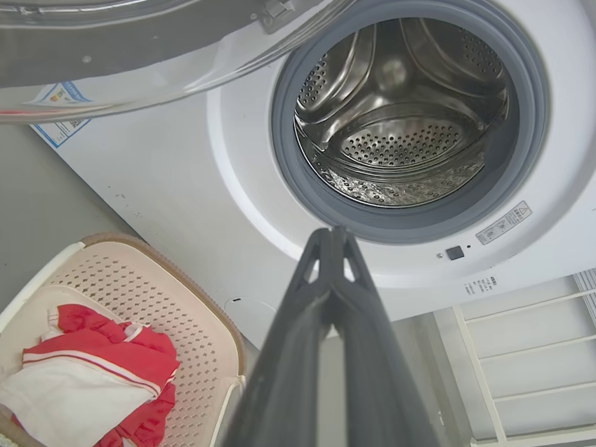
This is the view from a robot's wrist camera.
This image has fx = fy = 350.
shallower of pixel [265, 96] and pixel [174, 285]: pixel [265, 96]
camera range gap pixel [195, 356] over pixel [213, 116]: 0.102 m
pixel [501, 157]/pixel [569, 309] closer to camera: pixel [501, 157]
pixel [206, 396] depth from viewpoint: 0.527 m
